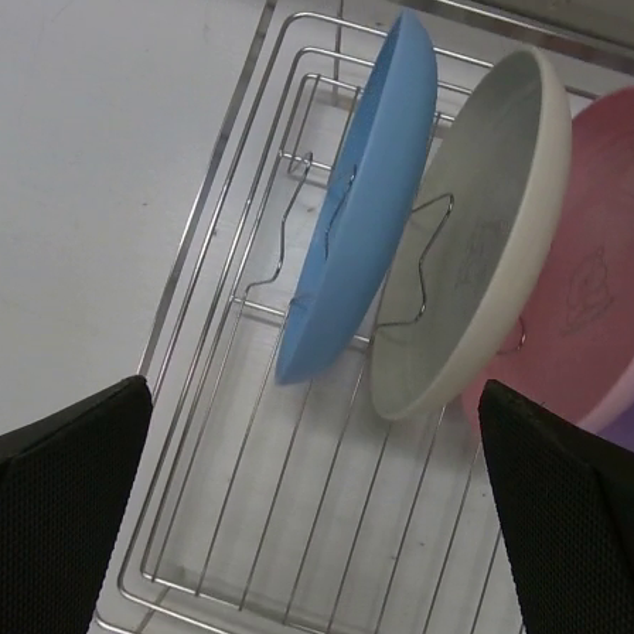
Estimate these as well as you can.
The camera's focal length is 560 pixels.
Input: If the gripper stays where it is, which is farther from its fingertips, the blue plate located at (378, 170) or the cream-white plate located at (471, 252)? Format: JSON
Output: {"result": "cream-white plate"}
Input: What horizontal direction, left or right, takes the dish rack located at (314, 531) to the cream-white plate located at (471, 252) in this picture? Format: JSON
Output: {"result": "right"}
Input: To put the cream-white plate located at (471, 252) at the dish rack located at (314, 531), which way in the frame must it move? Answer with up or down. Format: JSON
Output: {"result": "down"}
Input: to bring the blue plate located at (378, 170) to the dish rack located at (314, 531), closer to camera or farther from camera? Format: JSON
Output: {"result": "farther"}
